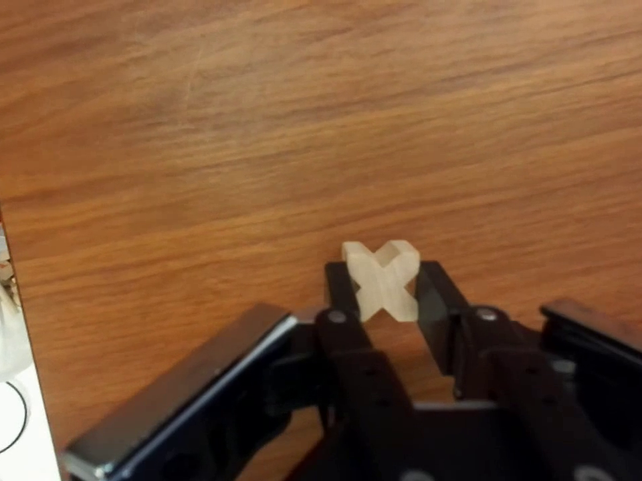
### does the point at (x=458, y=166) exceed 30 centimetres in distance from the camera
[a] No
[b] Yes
a

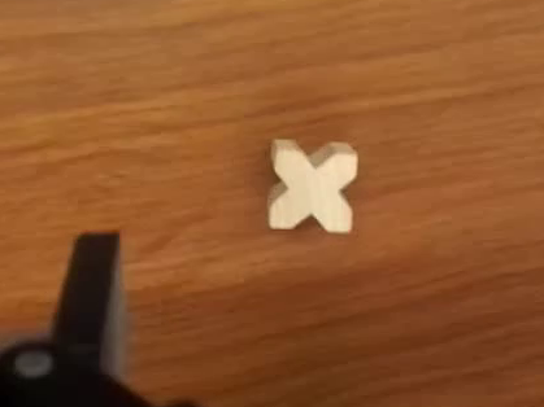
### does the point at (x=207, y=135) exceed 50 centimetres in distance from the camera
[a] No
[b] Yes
a

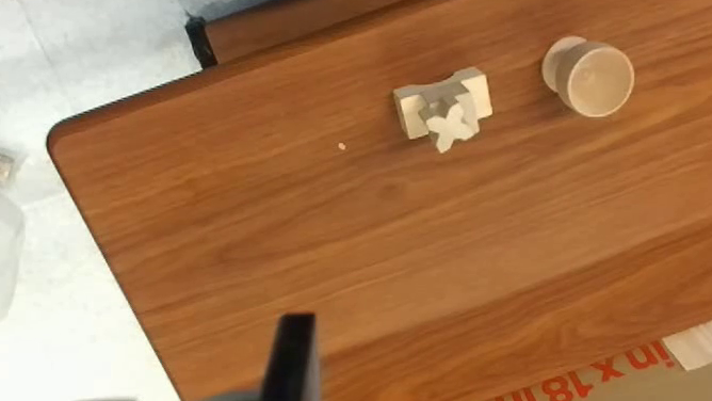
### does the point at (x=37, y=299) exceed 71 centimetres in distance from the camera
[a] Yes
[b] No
a

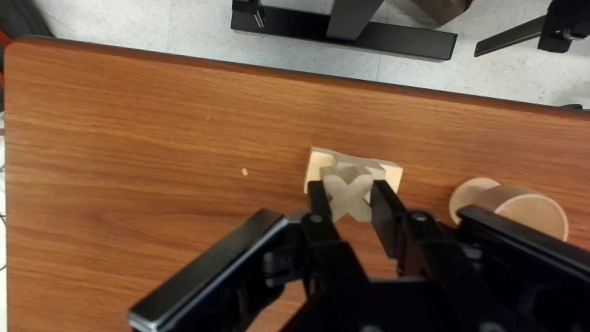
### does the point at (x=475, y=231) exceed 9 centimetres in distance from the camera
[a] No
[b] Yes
b

